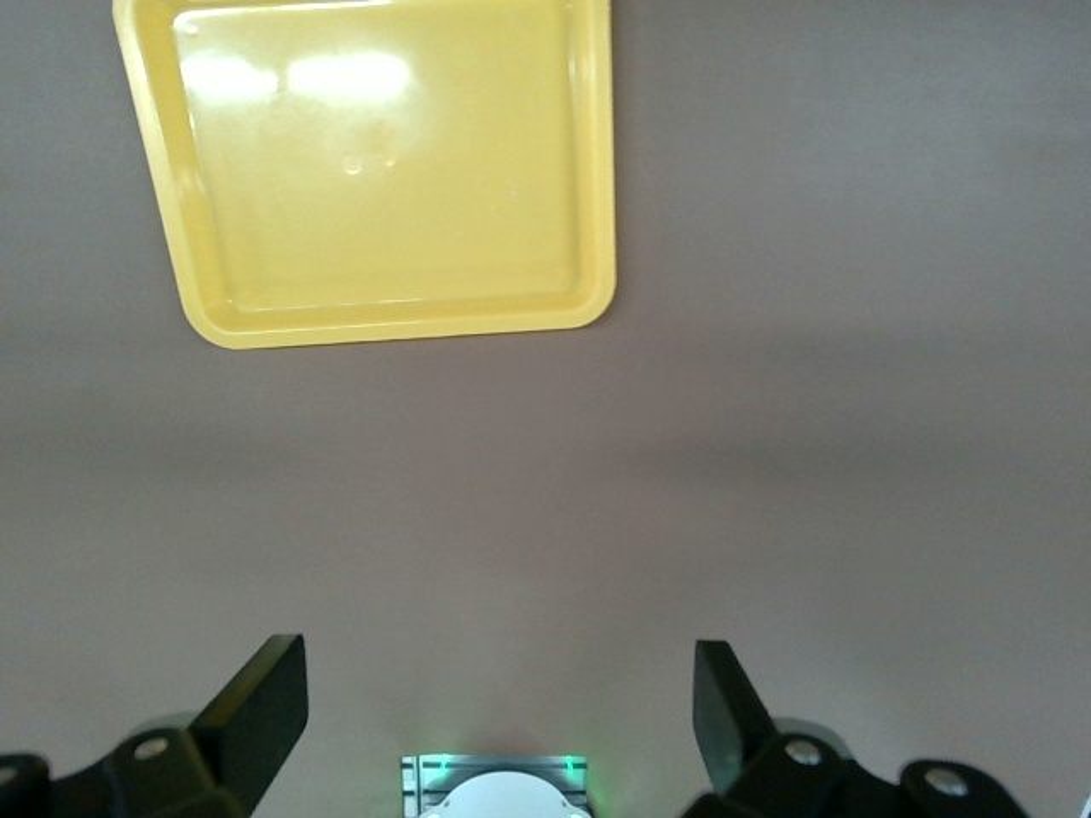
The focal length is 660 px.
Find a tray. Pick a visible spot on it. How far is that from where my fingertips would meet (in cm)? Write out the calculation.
Where the fingertips would meet: pixel (506, 651), depth ~ 16.4 cm
Tray: pixel (380, 169), depth ~ 50.5 cm
Forward = object depth - fingertip depth = 50.5 - 16.4 = 34.1 cm
Right of the fingertips ~ -11.9 cm
Down from the fingertips ~ -24.6 cm
Total distance = sqrt(forward**2 + right**2 + down**2) = sqrt(34.1**2 + (-11.9)**2 + (-24.6)**2) = 43.7 cm
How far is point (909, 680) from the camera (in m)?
0.683
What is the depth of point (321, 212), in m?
0.513
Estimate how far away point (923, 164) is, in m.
0.515
